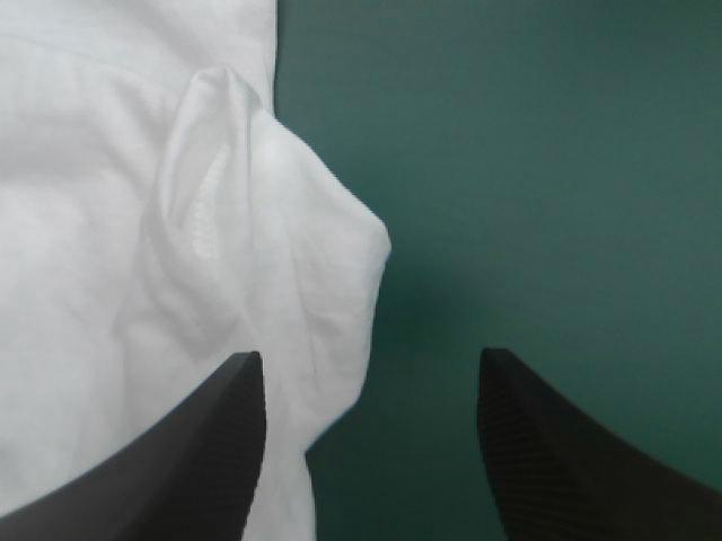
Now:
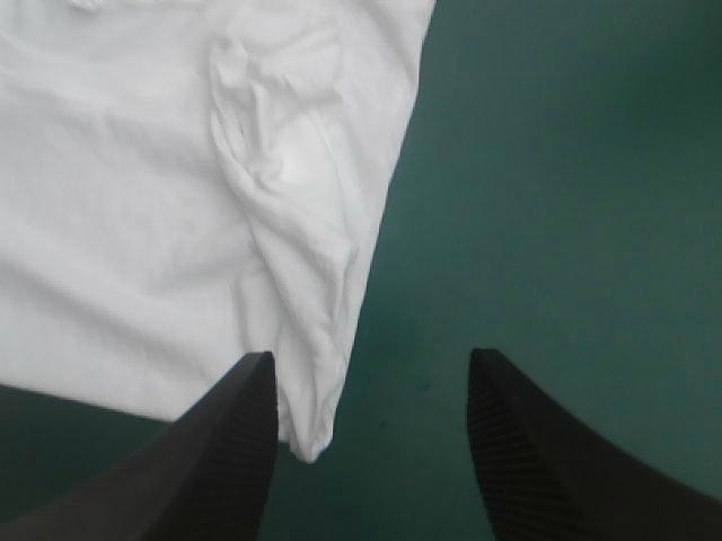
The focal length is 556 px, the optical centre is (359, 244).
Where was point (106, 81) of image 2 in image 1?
out of view
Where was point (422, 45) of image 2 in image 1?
[269, 59]
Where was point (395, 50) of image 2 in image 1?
[220, 78]
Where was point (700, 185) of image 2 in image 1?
out of view
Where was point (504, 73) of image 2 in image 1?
[430, 83]
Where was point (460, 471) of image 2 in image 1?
out of view
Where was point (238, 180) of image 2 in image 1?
out of view
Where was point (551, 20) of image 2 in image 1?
out of view
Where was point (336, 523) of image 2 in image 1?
out of view
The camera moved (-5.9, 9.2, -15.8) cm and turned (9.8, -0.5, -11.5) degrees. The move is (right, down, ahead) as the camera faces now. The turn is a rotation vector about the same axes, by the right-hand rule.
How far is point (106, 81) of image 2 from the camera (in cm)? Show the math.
Match in image 1: out of view, so can't triangulate
Depth by eye ~ 34.0 cm
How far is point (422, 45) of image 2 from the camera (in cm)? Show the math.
Match in image 1: (269, 59)
Lens distortion: small
With the camera's turn undone = (269, 59) rotated by (-9.8, 0.5, 11.5) degrees = (305, 147)
Shift in x = 305 - 422 = -117 px
Pixels from centre = 305 - 359 = -54 px
Depth = (focal length * move right - pixels from centre * move ahead) / shift = (556 * (-5.9) - (-54) * (-15.8)) / (-117) = (-3280.4 - 853.2) / (-117) = -4133.6 / (-117) = 35.3 cm
